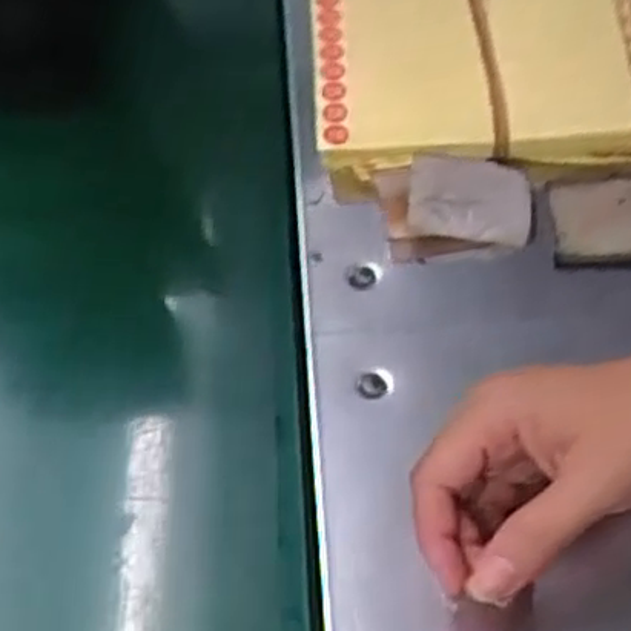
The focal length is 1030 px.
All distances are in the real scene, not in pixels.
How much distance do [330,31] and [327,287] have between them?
0.503ft

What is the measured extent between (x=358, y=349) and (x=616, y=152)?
0.174m

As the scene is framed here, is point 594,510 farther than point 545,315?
No

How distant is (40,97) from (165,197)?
0.742 ft

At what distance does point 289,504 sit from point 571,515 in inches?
5.35

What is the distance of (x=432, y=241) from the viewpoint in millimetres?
511

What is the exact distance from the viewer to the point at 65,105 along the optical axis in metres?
0.688

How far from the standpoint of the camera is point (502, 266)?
51.2 centimetres

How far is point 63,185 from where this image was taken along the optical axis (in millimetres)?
771

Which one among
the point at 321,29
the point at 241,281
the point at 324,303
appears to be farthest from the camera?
the point at 241,281

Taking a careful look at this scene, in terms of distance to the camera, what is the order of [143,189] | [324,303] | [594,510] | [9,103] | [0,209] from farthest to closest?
[143,189], [0,209], [9,103], [324,303], [594,510]

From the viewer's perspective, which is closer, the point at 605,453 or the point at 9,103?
the point at 605,453

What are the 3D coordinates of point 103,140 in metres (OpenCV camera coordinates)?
(-0.157, -0.129, 0.760)

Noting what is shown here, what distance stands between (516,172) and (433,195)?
4.4cm

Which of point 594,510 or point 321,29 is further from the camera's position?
point 321,29

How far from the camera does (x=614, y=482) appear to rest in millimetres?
371

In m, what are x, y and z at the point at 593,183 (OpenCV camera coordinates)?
(0.140, -0.066, 0.531)

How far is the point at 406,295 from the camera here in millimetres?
507

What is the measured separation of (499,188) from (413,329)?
0.281 feet

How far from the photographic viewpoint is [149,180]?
845 mm

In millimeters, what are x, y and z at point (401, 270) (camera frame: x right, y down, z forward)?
(42, -22, 512)

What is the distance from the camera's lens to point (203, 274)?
97.3cm

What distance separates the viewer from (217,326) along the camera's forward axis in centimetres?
101.7
